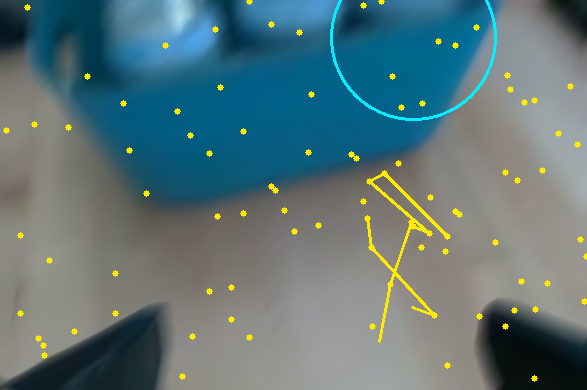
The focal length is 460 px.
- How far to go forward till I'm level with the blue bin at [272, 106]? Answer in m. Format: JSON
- {"answer_m": 0.179}
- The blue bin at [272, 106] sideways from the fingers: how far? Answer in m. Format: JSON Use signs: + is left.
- {"left_m": 0.017}
